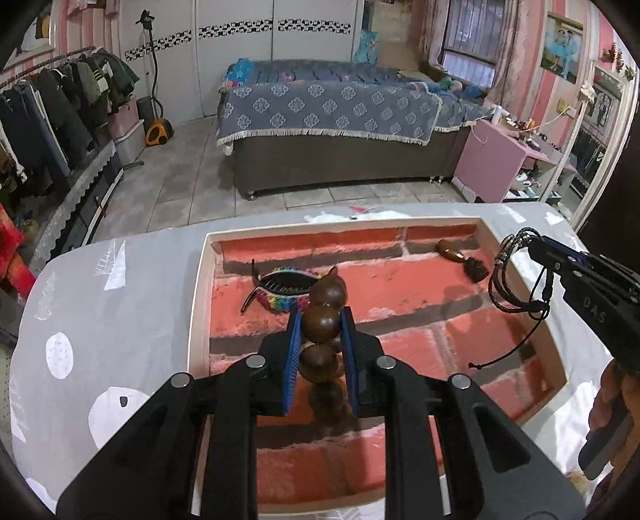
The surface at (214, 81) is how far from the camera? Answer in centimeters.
229.0 cm.
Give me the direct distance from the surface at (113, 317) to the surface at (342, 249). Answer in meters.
0.261 m.
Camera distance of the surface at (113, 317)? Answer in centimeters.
18.4 cm.
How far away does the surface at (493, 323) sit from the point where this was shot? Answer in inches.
8.3 in.
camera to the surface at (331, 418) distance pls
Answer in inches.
6.1 in.
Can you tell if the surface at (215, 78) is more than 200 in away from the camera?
No.
